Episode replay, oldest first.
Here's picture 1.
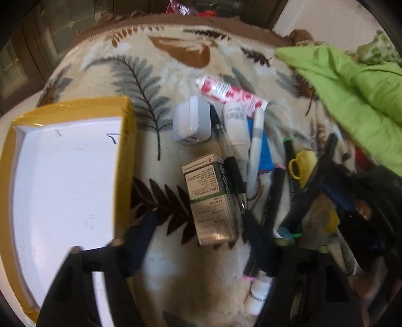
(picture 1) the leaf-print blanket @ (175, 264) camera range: 0.134 m
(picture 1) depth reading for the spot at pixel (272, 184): 0.174 m
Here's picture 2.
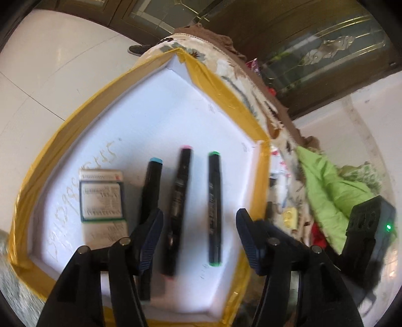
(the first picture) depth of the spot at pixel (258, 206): 0.166 m
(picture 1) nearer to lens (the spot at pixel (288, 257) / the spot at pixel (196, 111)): the spot at pixel (288, 257)
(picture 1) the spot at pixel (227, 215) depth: 0.117 m
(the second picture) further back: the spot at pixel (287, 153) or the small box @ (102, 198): the spot at pixel (287, 153)
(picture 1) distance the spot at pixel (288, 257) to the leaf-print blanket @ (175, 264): 0.114 m
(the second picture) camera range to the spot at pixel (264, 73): 0.849 m
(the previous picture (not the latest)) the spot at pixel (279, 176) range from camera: 0.173 m
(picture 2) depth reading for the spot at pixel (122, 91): 0.138 m
